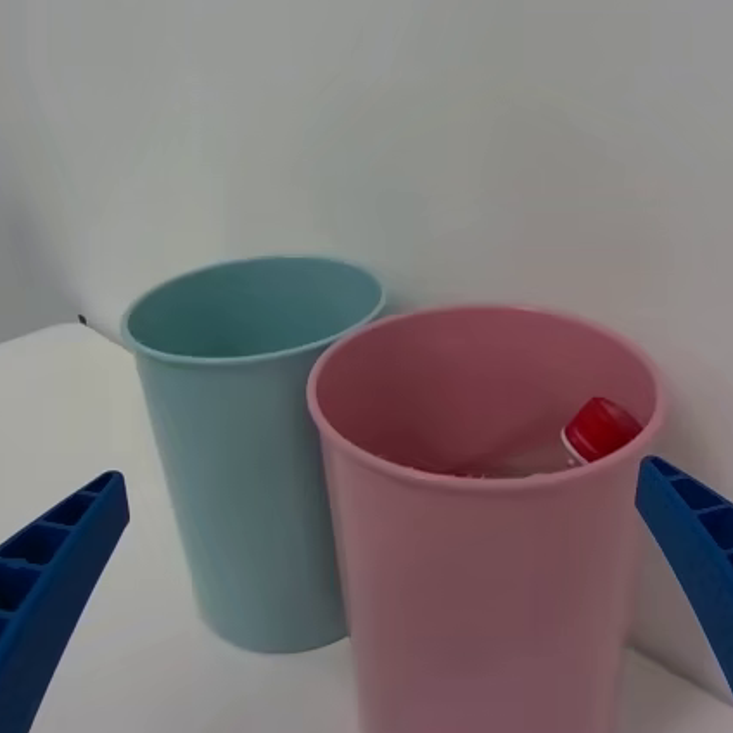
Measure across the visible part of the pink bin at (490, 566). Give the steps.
True size: about 13.4 cm
Opposite edges: (341, 570), (633, 570)
Apparent size = 633 - 341 = 292 px
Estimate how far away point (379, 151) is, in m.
0.456
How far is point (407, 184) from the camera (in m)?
0.448
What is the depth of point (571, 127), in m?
0.357
